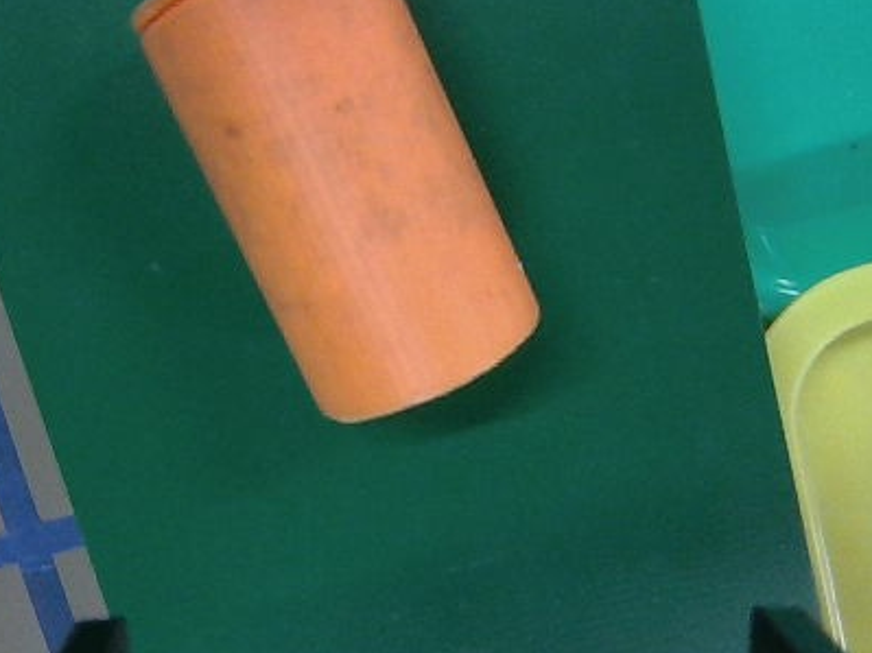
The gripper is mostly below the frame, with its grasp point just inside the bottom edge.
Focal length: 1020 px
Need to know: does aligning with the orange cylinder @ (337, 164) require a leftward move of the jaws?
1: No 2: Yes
2
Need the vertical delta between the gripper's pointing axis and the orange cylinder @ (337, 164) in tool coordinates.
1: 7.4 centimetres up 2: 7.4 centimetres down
1
